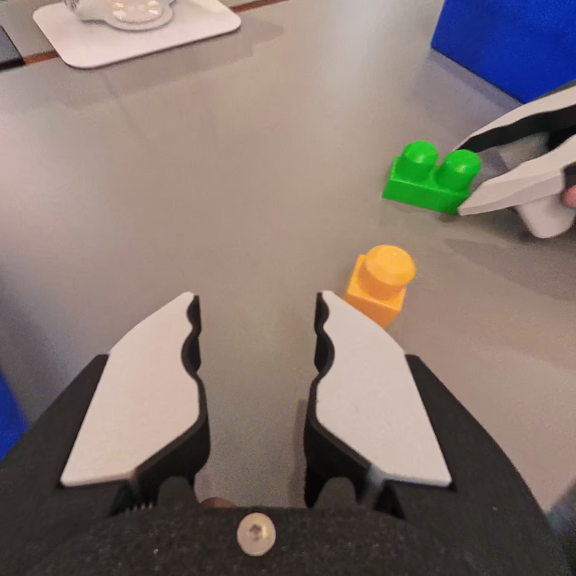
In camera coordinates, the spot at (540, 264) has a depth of 26.4 cm.
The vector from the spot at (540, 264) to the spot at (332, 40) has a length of 36.6 cm.
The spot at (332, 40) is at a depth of 43.6 cm.
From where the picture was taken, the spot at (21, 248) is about 21.9 cm away.
